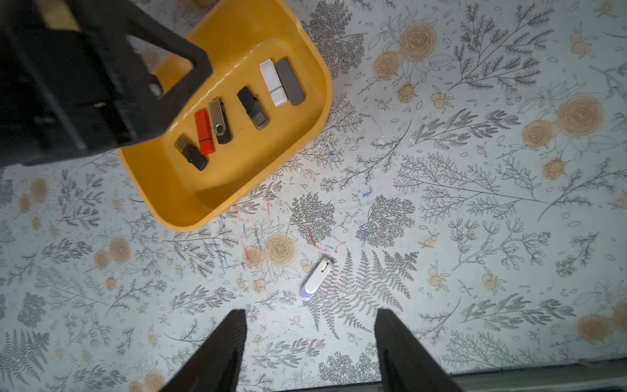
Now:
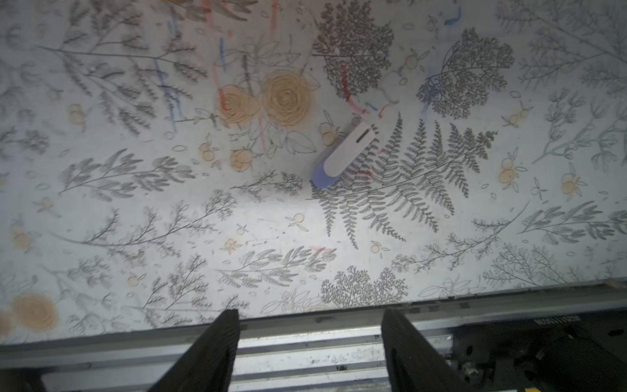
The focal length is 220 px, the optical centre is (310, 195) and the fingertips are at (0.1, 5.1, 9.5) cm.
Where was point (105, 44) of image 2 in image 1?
[192, 235]
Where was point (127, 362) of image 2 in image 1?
out of view
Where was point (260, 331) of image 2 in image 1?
out of view
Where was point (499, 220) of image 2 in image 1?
[440, 313]
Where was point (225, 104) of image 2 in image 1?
[248, 256]
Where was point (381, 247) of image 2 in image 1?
[355, 337]
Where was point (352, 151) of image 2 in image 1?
[320, 276]
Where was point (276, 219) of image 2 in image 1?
[283, 321]
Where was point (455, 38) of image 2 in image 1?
[371, 202]
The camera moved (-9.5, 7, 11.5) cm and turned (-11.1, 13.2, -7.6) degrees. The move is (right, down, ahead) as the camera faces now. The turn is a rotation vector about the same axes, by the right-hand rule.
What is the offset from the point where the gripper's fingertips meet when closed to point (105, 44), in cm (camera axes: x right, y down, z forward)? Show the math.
Match in image 1: (192, 235)
Lens distortion: small, but non-square pixels can throw off triangulation
Depth ≈ 15.9 cm
Right of the camera ≈ -14.9 cm
Down from the camera ≈ -10.2 cm
Offset = (right, down, depth) − fingertips = (-14.9, -10.2, 15.9) − (0.1, 5.1, 9.5) = (-15.0, -15.3, 6.4) cm
Would the fingertips close on that exact spot? no
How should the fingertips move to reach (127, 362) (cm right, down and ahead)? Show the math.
Match in image 1: out of view, so can't triangulate
Depth ≈ 21.4 cm
Right of the camera ≈ -17.9 cm
Down from the camera ≈ 15.2 cm
Offset = (right, down, depth) − fingertips = (-17.9, 15.2, 21.4) − (0.1, 5.1, 9.5) = (-18.0, 10.1, 11.9) cm
Would the fingertips close on that exact spot? no
